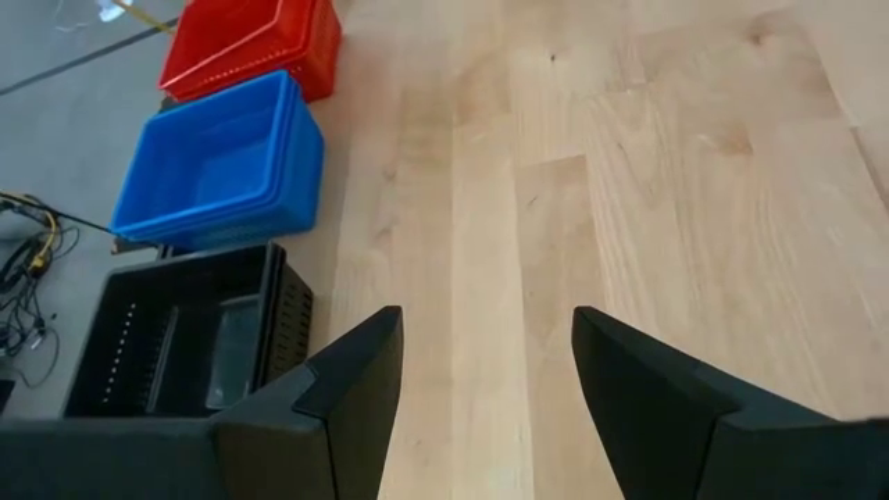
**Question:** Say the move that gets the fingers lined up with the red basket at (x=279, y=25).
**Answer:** 15 centimetres to the left and 11 centimetres up

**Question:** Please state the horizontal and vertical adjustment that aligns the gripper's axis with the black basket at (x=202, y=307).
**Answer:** 21 centimetres to the left and 11 centimetres down

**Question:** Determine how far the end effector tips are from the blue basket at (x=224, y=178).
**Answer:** 39 centimetres

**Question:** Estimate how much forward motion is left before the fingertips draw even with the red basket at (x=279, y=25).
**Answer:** 31 centimetres

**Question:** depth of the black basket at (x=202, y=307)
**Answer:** 36 centimetres

